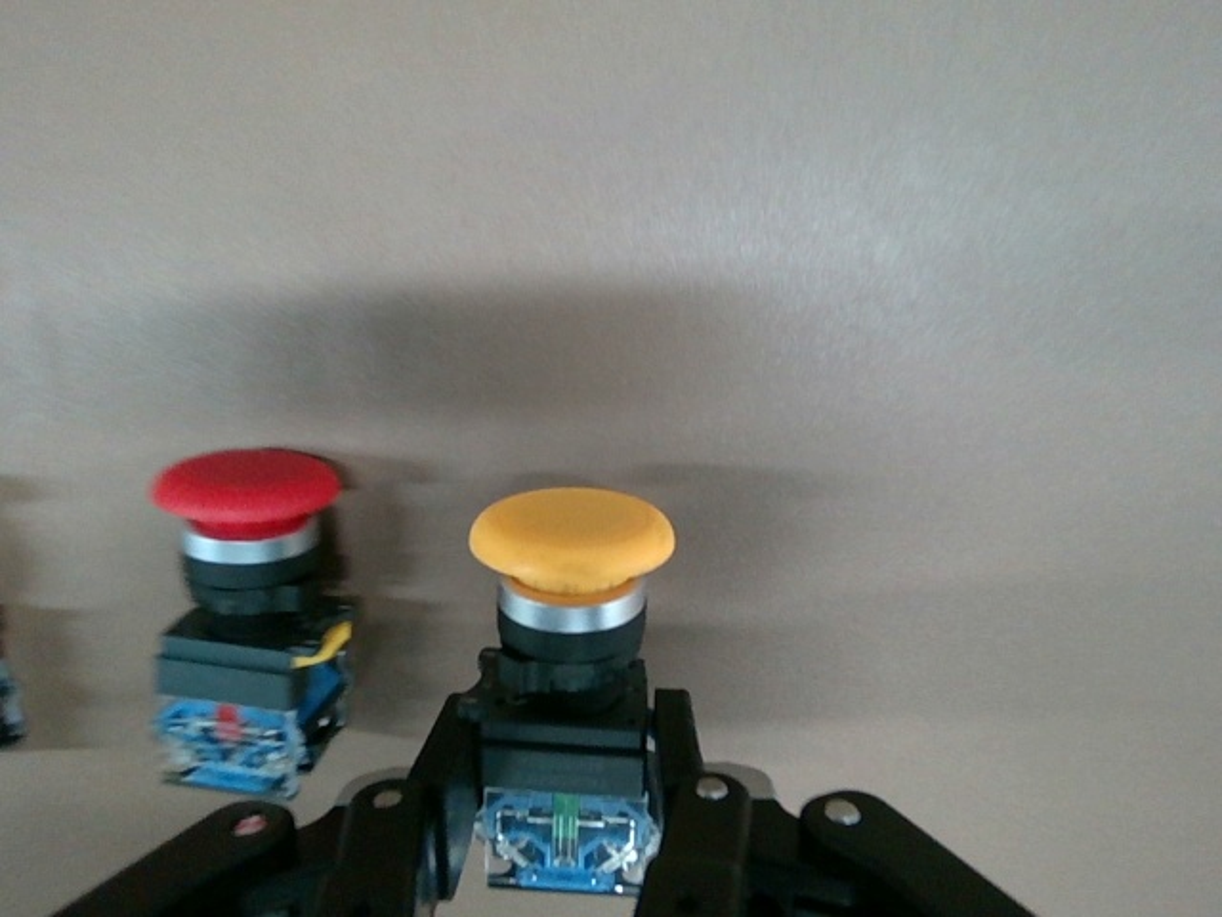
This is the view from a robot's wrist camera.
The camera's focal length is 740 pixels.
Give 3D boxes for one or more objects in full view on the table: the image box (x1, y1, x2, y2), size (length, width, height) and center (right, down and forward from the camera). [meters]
red push button: [151, 449, 340, 541], [0.035, 0.015, 0.032], [-0.083, 0.008, 0.175] m

